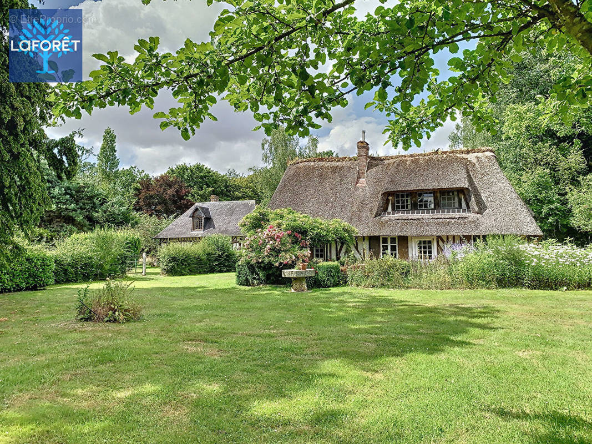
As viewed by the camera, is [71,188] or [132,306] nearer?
[132,306]

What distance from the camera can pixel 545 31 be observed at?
3646 millimetres

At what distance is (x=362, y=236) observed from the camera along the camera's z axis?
1769 centimetres

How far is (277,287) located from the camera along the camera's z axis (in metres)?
14.1

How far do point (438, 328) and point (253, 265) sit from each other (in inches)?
359

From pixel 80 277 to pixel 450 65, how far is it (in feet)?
59.1

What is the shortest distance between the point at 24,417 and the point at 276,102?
3.67 metres

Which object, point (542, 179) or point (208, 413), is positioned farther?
point (542, 179)

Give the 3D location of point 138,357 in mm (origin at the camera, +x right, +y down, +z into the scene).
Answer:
(-2221, 1905, 5176)

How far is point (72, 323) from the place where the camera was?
7500 millimetres

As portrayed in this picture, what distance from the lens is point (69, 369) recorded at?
15.3 ft

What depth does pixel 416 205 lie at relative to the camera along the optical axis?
18.2 meters

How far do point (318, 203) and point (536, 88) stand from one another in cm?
1590

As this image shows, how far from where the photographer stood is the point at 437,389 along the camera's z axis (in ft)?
13.0

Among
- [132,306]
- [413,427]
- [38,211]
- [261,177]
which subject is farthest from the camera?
[261,177]

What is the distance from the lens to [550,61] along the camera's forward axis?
837 inches

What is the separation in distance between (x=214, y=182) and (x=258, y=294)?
3663 cm

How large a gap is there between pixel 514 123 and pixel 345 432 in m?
18.0

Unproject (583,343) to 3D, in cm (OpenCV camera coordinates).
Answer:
(462, 195, 590)

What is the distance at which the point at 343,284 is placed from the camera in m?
14.5

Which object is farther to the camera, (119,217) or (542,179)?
(119,217)

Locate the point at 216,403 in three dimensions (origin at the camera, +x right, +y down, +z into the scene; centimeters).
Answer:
(-79, 180, 366)

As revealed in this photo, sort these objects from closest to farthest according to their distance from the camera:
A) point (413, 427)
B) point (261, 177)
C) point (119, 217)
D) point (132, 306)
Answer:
point (413, 427) → point (132, 306) → point (119, 217) → point (261, 177)
